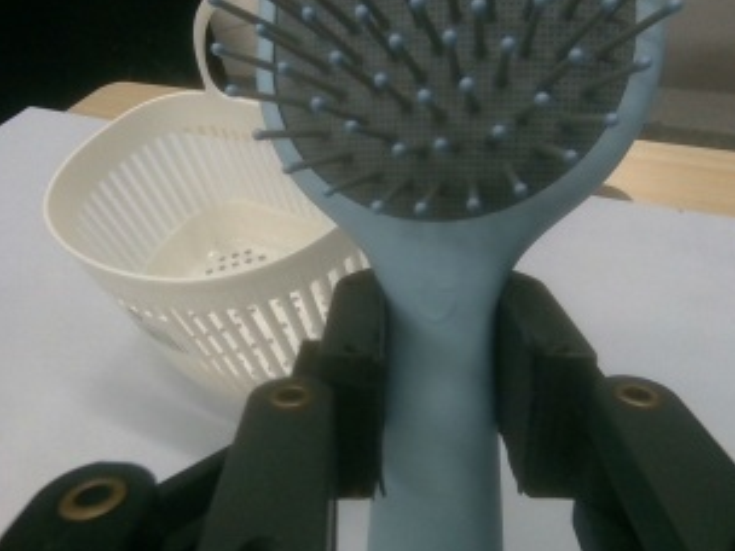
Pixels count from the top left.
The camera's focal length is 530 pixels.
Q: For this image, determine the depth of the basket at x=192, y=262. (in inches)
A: Estimated at 12.9 inches.
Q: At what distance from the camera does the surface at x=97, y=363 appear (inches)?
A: It's about 11.9 inches away.
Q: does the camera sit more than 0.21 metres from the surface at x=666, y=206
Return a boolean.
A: true
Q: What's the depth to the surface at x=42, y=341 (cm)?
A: Its depth is about 32.2 centimetres.
